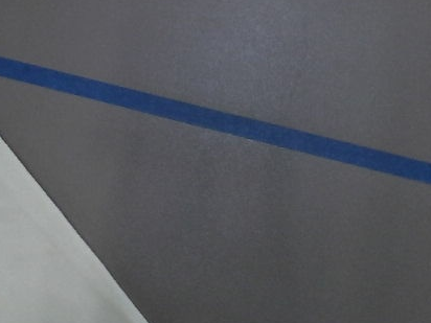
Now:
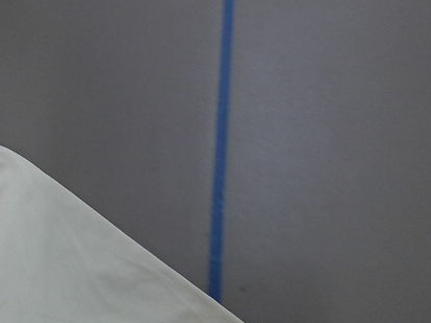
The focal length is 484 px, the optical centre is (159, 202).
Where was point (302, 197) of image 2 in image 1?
out of view
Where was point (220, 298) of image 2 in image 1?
out of view
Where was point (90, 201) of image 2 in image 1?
out of view
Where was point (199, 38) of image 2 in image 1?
out of view
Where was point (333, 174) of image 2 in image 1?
out of view
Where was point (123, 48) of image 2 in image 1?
out of view
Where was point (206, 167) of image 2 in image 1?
out of view
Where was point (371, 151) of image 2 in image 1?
out of view
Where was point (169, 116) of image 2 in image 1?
out of view
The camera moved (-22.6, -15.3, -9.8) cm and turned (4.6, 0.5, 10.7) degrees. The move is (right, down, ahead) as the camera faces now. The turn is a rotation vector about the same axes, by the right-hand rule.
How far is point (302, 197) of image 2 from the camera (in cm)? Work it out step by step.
In image 1: out of view, so can't triangulate
Estimated depth ≈ 38.4 cm
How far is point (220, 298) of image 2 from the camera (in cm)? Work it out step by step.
In image 1: out of view, so can't triangulate
Estimated depth ≈ 35.7 cm
